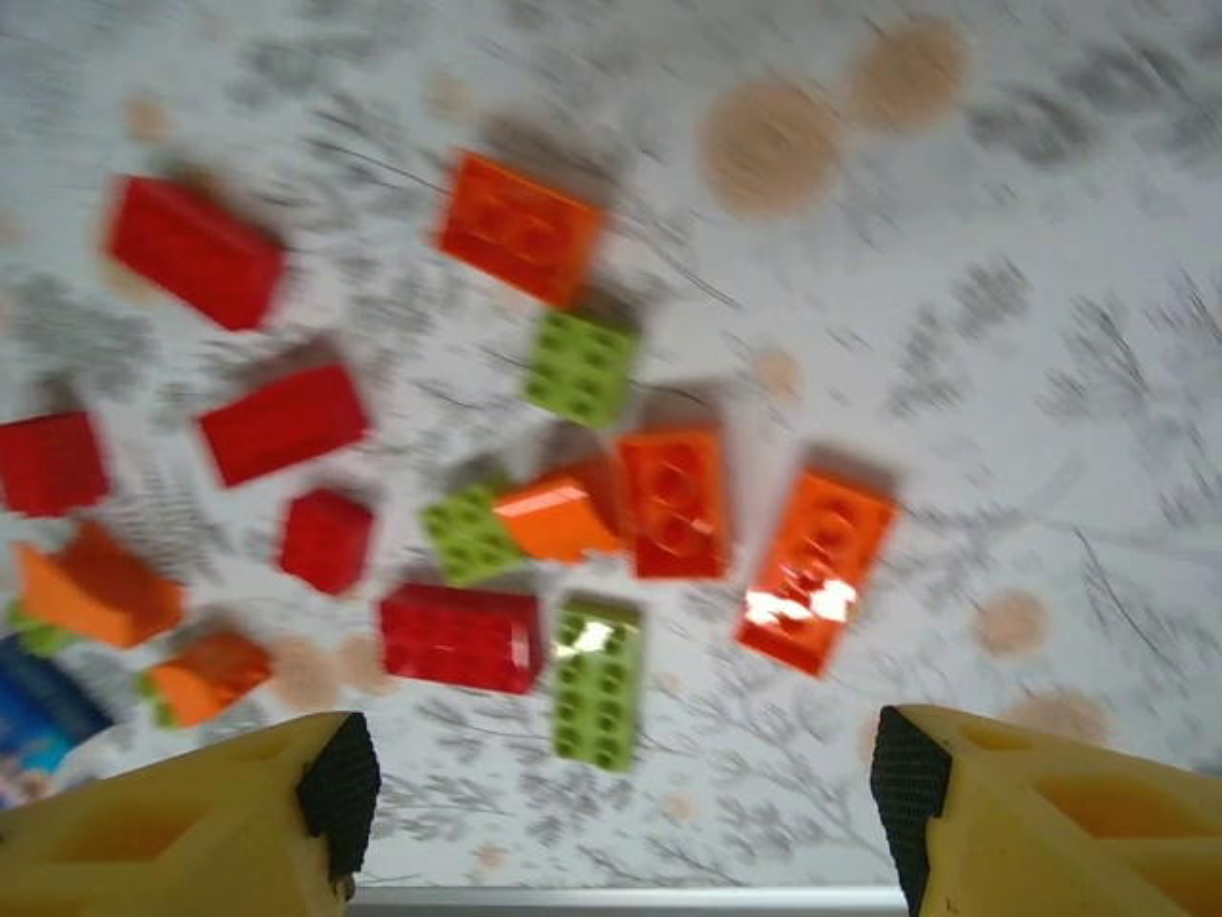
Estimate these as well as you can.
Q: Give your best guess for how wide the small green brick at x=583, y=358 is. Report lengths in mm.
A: approximately 32 millimetres
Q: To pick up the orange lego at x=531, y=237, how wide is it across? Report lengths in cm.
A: approximately 3.1 centimetres
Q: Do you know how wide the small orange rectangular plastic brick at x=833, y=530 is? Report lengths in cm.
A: approximately 2.9 centimetres
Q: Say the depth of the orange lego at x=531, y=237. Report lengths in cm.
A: approximately 22.7 centimetres
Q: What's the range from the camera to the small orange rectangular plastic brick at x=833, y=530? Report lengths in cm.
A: approximately 22.9 centimetres
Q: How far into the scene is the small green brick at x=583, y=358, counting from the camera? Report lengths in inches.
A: approximately 9.1 inches
